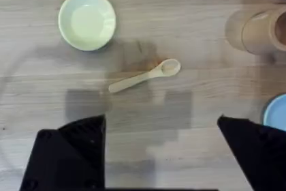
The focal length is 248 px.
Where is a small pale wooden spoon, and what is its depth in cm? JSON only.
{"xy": [144, 76], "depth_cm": 36.6}
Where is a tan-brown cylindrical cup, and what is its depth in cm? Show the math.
Position in the image: (270, 29)
Endpoints: (266, 11), (271, 52)
Size in pixels = √((271 − 266)² + (52 − 11)²) = 41 px
Actual size ≈ 5.6 cm
Distance from the camera = focal length × actual size ÷ size in pixels = 248 × 5.6 ÷ 41 = 33.9 cm
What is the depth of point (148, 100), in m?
0.375
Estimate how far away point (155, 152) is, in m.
0.386
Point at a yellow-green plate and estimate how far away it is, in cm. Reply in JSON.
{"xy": [87, 20], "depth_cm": 35.2}
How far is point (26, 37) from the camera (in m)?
0.353
